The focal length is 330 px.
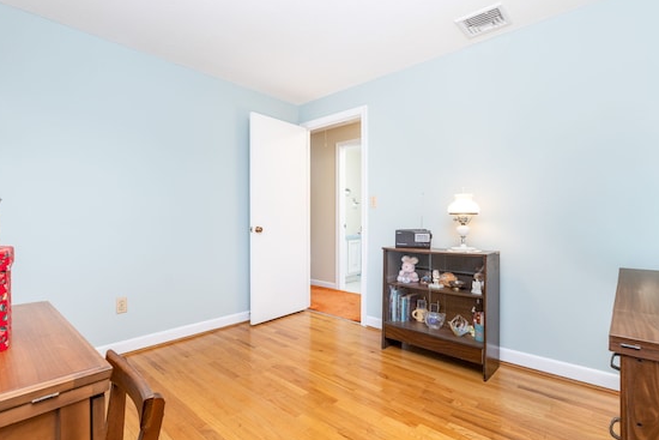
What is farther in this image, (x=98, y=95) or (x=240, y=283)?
(x=240, y=283)

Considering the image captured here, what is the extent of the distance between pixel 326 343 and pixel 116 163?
2.15 m

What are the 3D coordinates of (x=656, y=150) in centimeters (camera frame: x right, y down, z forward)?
(182, -39, 198)

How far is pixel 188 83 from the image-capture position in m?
2.80

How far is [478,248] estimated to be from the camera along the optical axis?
8.39 ft

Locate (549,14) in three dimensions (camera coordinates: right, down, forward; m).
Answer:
(1.39, -1.31, 2.22)

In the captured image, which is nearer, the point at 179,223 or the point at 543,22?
the point at 543,22

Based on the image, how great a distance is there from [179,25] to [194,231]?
5.17ft

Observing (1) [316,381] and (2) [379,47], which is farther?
(2) [379,47]

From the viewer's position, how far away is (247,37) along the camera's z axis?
7.80 feet

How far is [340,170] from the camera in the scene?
4850mm

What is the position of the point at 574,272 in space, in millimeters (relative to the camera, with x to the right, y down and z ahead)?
(1544, 336, 2203)

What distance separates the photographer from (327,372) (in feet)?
7.33

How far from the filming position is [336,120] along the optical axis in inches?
136

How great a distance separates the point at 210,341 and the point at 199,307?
12.8 inches

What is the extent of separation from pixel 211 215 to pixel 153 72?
1.25 metres

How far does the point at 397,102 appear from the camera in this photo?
2966 millimetres

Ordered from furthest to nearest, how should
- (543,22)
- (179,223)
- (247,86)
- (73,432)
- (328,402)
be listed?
(247,86) → (179,223) → (543,22) → (328,402) → (73,432)

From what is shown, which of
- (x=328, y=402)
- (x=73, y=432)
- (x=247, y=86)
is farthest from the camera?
(x=247, y=86)

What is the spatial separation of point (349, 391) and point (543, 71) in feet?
7.90

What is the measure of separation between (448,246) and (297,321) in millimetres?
1608

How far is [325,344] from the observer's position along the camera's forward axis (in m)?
2.71

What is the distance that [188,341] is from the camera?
2.71 metres
